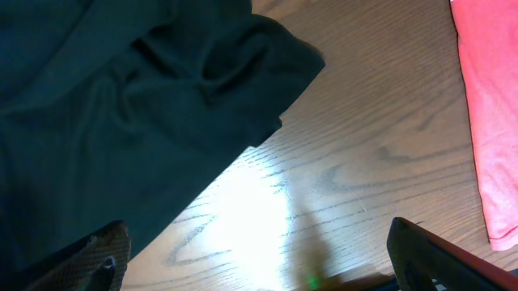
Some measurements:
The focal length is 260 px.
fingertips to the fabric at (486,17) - 13 inches
